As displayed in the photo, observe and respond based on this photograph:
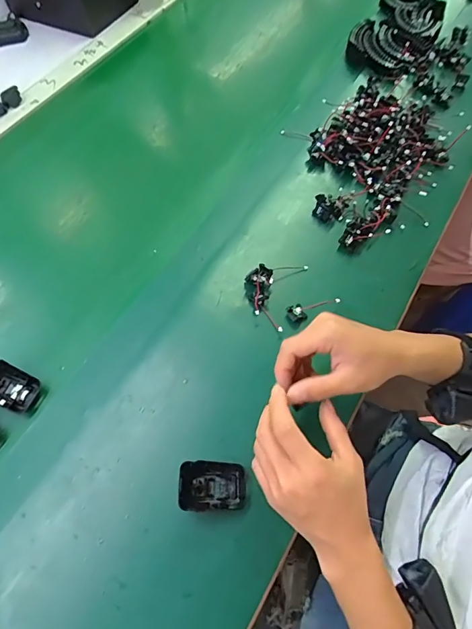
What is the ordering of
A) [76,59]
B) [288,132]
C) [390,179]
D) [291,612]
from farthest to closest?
[76,59], [288,132], [390,179], [291,612]

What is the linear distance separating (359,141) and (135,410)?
19.32 inches

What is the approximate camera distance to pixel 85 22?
2.577 ft

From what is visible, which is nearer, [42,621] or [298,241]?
[42,621]

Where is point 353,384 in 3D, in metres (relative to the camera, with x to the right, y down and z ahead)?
(0.106, 0.063, 0.365)

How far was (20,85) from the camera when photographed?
2.633 ft

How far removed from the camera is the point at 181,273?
0.529 metres

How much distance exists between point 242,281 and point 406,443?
0.307m

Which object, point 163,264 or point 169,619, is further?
point 163,264

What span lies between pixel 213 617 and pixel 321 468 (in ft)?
0.602

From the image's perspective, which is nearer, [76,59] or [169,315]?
[169,315]

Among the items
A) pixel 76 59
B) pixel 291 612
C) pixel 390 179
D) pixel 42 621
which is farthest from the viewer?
pixel 76 59

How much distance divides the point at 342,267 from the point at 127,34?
69.3cm

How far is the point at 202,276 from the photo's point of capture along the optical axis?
1.742ft

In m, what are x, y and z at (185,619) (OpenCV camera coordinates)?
(-0.046, 0.281, 0.370)

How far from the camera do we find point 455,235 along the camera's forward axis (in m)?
0.702

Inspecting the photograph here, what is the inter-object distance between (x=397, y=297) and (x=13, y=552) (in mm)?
510

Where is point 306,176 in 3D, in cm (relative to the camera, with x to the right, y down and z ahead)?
(11.0, -21.4, 62.2)

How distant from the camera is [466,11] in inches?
31.79

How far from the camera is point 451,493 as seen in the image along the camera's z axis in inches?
17.25

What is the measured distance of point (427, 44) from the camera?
736 mm

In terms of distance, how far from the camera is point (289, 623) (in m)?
0.477

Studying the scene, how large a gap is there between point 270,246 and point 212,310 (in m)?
0.121
